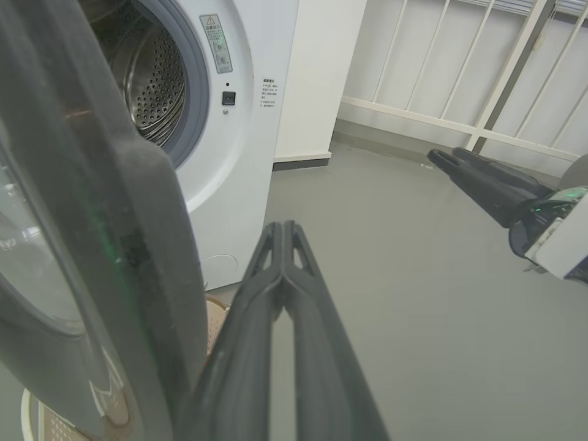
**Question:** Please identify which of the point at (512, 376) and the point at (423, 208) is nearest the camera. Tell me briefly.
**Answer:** Closer: the point at (512, 376)

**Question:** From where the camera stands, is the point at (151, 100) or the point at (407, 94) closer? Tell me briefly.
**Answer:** The point at (151, 100) is nearer.

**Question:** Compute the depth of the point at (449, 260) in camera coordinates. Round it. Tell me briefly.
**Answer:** The camera is 1.1 meters from the point at (449, 260).

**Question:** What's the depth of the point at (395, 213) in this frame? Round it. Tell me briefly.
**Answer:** The point at (395, 213) sits about 1.2 meters away.

